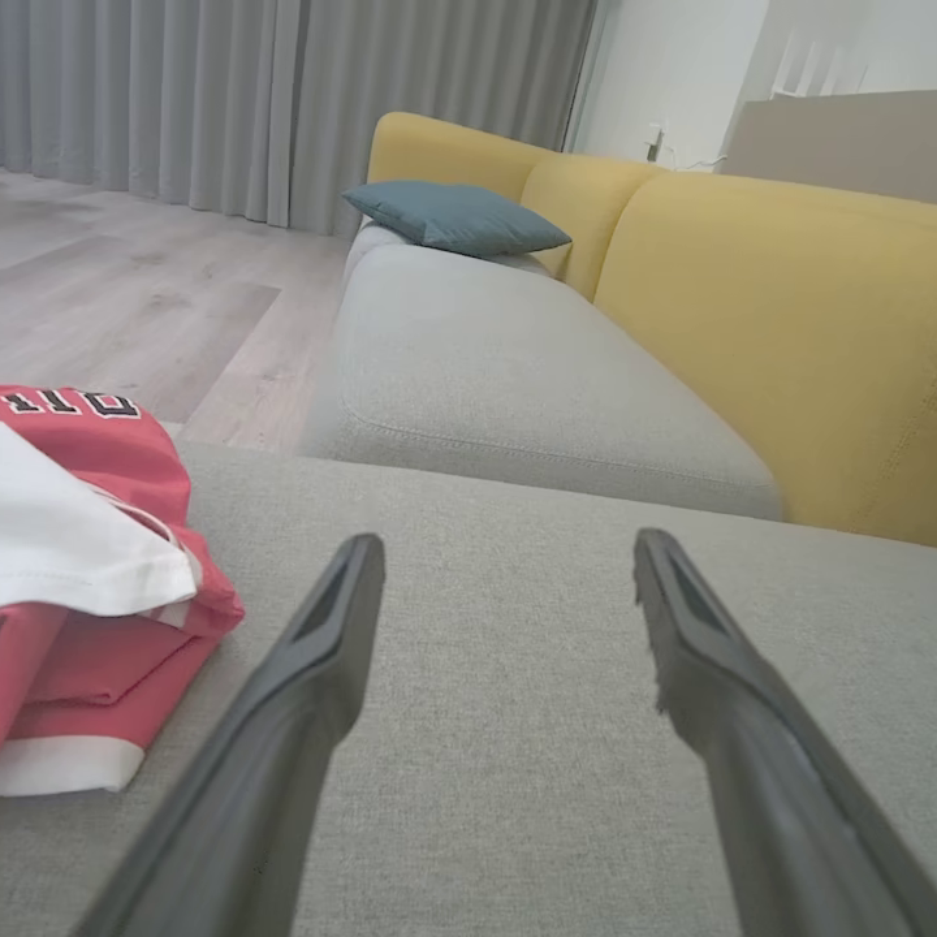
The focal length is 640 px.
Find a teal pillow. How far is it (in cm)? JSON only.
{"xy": [454, 216], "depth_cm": 163.8}
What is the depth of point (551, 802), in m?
0.245
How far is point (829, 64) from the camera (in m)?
1.677
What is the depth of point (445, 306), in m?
1.005
